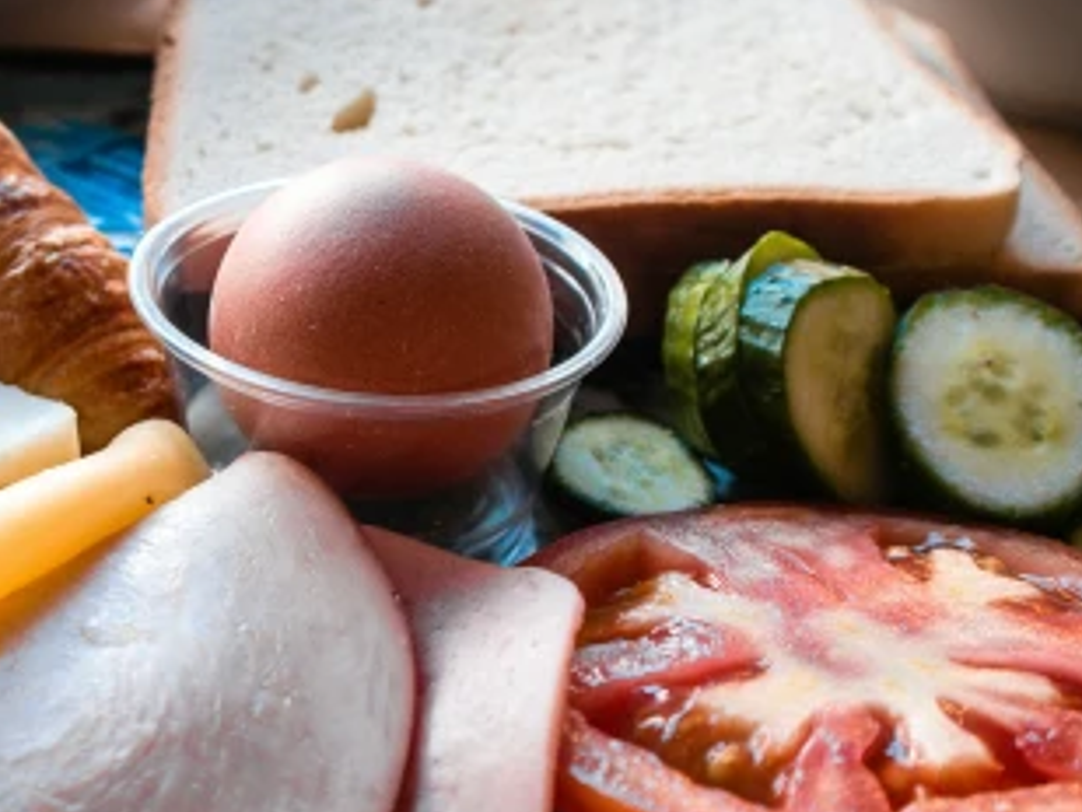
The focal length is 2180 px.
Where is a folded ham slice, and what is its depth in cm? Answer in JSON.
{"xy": [29, 799], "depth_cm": 21.4}
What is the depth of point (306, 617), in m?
0.236
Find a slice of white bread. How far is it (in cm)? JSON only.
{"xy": [586, 96], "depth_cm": 35.5}
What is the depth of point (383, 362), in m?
0.260
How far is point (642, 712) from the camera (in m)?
0.233
